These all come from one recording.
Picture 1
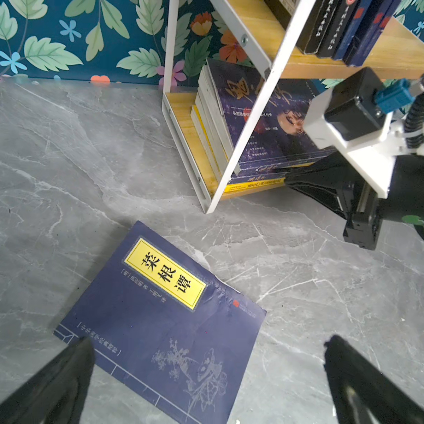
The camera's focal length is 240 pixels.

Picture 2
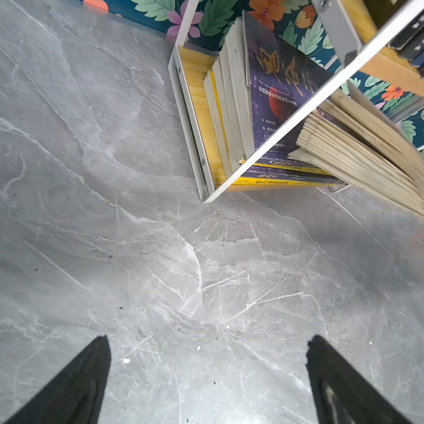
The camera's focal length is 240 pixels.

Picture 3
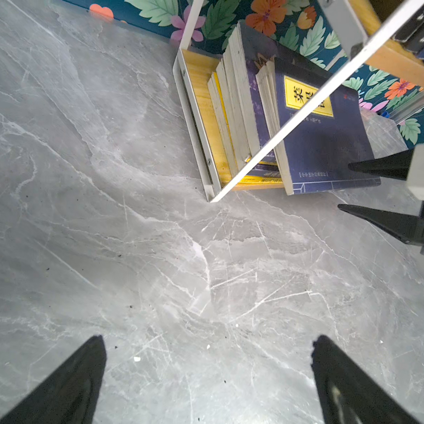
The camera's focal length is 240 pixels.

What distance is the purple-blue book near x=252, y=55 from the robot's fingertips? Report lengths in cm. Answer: About 28.4 centimeters.
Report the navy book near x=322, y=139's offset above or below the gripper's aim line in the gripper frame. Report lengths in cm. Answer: 3.6 centimeters up.
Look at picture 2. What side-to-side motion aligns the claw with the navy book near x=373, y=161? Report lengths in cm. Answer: 14.5 centimeters right.
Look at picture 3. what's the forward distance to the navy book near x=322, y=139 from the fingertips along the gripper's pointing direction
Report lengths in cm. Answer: About 22.4 centimeters.
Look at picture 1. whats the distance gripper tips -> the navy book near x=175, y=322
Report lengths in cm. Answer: About 17.2 centimeters.
